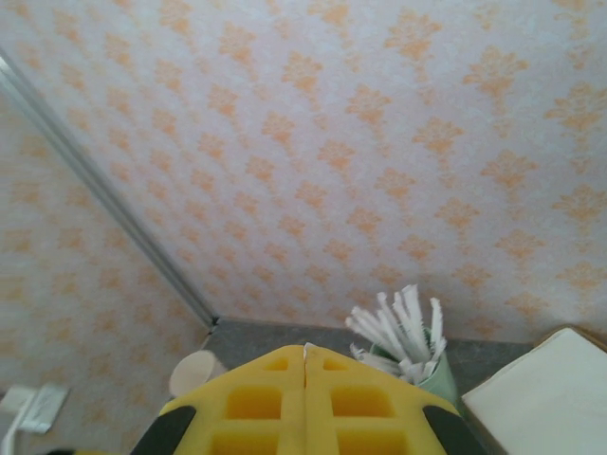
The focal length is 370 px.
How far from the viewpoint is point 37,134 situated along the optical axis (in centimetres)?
73.4

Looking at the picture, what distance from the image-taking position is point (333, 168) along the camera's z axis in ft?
1.812

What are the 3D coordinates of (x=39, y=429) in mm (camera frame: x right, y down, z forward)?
(-240, 184, 330)

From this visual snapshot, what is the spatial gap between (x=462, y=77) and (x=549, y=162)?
143mm

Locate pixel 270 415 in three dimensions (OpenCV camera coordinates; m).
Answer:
(-0.007, 0.038, 0.072)

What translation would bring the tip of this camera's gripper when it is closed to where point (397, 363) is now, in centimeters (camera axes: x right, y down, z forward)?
(13.2, 16.8, 44.5)

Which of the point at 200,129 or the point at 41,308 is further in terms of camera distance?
the point at 41,308

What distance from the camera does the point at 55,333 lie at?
74.1cm

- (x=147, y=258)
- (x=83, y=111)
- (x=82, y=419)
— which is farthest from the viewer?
(x=147, y=258)

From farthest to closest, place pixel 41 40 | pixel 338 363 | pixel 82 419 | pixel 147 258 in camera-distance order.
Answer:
1. pixel 147 258
2. pixel 82 419
3. pixel 41 40
4. pixel 338 363

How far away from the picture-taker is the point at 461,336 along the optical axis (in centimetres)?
68.3

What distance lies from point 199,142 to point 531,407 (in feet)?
2.097

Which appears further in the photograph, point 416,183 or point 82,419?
point 82,419

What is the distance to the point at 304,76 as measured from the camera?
47.4 centimetres

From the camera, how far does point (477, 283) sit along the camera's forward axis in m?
0.587

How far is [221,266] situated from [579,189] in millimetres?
696

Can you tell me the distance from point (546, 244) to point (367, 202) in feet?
0.814

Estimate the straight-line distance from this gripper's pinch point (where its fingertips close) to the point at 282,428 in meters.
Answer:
0.037

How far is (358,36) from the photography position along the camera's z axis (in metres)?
0.417

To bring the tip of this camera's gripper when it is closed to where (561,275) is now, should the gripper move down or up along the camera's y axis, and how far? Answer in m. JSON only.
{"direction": "down", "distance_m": 0.036}

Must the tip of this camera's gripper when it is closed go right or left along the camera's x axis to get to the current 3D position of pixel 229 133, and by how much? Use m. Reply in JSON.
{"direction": "left", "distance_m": 0.125}

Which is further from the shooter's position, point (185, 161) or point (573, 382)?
point (185, 161)

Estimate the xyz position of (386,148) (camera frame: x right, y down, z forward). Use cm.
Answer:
(10.6, -10.2, 49.5)

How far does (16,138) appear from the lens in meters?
0.705

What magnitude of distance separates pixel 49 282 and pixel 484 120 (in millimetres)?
821

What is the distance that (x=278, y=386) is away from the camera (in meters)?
0.071

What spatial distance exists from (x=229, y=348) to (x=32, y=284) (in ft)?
1.439
